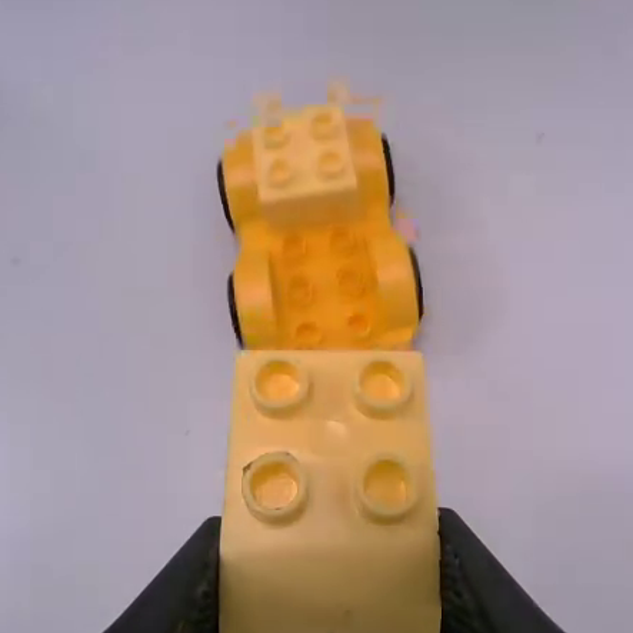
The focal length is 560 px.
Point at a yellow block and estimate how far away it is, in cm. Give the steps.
Pixel: (329, 546)
Edges: (225, 510), (436, 510)
Apparent span = 436 - 225 = 211 px
Actual span: about 3.1 cm
Distance = focal length * actual span / apparent span = 560 * 3.1 / 211 = 8.2 cm
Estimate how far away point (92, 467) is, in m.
0.185
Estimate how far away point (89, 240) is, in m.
0.219
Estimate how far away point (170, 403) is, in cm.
19.2
